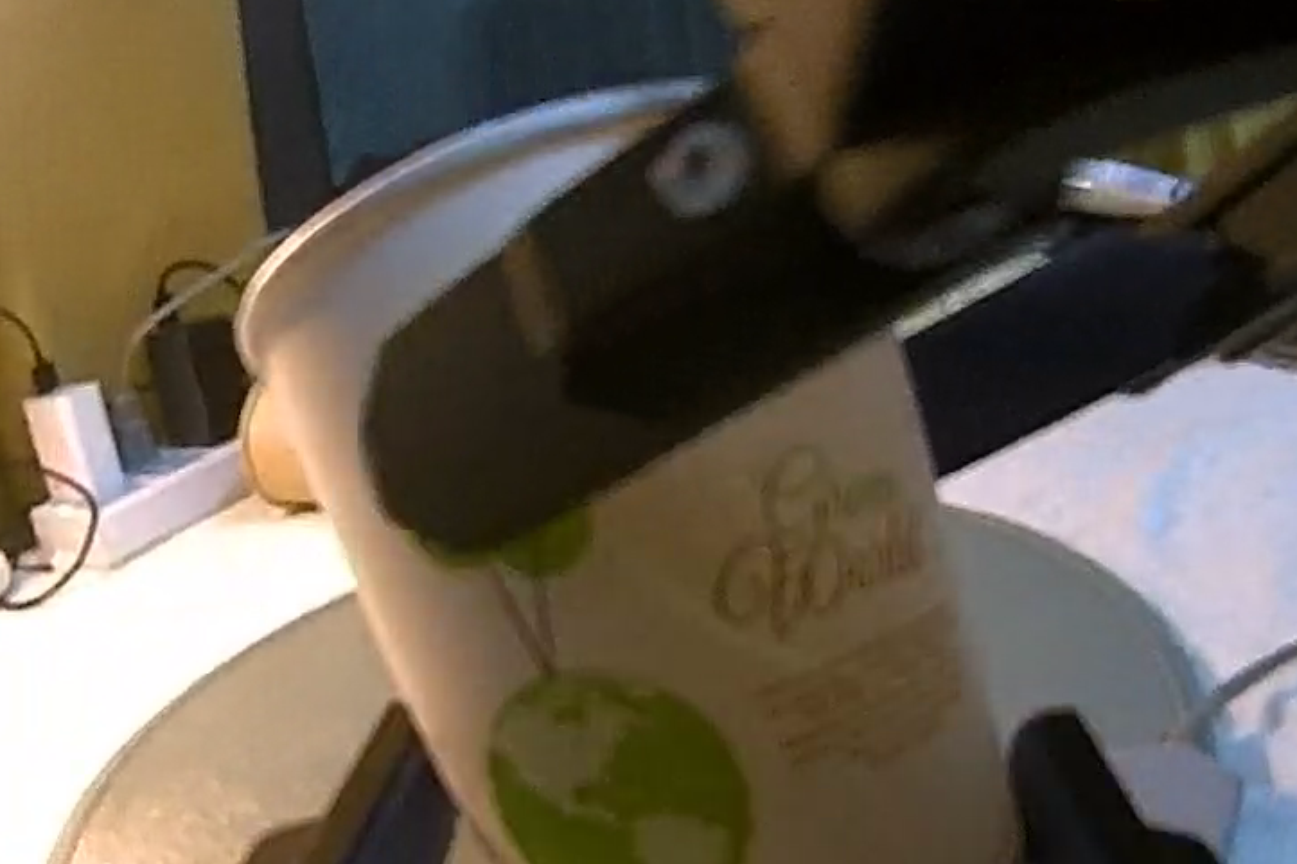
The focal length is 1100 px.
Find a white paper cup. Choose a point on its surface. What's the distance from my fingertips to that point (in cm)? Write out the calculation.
Where the fingertips would meet: pixel (726, 748), depth ~ 13.1 cm
White paper cup: pixel (715, 733), depth ~ 8.7 cm
Ahead = object depth - fingertip depth = 8.7 - 13.1 = -4.4 cm
Right of the fingertips ~ -0.1 cm
Down from the fingertips ~ -1.3 cm
Straight-line distance = sqrt(ahead**2 + right**2 + down**2) = sqrt((-4.4)**2 + (-0.1)**2 + (-1.3)**2) = 4.6 cm
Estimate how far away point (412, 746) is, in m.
0.103
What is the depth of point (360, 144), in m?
0.759
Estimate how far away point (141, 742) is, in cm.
30.7
